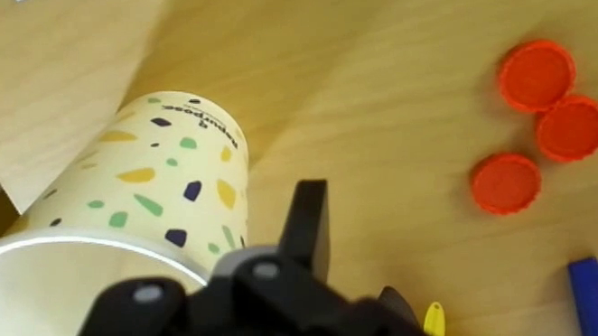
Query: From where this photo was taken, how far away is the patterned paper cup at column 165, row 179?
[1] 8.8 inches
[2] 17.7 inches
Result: 1
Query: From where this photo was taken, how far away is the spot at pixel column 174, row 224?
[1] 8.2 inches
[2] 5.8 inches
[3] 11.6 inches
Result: 1
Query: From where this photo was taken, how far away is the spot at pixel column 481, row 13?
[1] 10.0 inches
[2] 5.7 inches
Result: 1
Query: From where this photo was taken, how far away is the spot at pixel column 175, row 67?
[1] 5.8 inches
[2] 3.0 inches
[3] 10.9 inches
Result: 3
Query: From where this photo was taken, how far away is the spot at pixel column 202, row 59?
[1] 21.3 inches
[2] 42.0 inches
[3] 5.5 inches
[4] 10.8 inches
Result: 4
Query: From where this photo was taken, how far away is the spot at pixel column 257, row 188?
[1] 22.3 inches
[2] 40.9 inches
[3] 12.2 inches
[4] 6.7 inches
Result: 3
